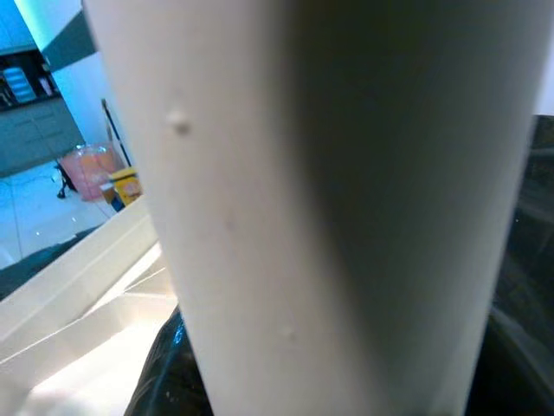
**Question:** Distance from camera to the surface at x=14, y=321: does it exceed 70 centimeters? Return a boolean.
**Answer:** False

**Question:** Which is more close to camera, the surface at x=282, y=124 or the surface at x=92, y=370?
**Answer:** surface at x=282, y=124

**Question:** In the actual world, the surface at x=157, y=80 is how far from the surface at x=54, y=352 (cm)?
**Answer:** 28.0

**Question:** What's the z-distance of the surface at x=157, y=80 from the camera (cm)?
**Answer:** 3.8

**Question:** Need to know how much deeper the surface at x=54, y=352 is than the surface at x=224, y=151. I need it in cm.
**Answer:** 20.8

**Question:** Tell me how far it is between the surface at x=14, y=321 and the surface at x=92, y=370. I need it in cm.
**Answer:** 8.9

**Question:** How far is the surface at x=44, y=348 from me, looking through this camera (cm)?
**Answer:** 24.5

